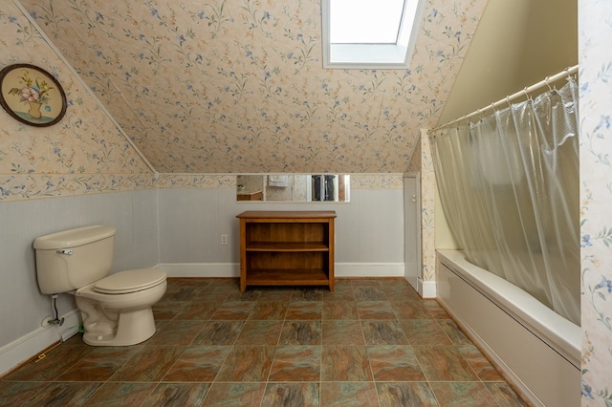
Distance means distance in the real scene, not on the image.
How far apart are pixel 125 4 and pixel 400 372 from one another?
2.49 metres

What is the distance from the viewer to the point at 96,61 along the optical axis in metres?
2.25

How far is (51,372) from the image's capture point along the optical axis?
1863 millimetres

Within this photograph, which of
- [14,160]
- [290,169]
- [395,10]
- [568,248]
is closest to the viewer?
[568,248]

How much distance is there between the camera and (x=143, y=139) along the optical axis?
295cm

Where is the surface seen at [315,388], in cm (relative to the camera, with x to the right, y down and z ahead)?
(4, 91, 171)

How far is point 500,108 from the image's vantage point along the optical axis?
6.46 ft

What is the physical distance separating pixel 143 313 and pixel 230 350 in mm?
623

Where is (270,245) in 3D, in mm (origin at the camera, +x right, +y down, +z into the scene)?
(-331, 384, 3215)

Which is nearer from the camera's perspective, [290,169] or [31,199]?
[31,199]

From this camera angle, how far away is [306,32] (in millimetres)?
2061

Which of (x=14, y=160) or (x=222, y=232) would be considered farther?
(x=222, y=232)

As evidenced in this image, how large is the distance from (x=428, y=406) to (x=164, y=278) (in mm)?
1673

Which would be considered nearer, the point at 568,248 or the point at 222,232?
the point at 568,248

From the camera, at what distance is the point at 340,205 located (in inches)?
136

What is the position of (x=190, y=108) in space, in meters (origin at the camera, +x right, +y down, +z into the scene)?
(-0.86, -0.71, 2.61)

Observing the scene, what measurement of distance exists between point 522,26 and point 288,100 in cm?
146

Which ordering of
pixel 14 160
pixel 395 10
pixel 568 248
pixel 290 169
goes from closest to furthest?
pixel 568 248 → pixel 14 160 → pixel 395 10 → pixel 290 169

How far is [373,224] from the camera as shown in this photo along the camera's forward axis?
3.45m

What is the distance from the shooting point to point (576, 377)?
1.29m

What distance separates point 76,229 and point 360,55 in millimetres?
2162

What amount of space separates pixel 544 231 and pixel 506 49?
114cm

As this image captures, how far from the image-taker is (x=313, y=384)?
5.69ft
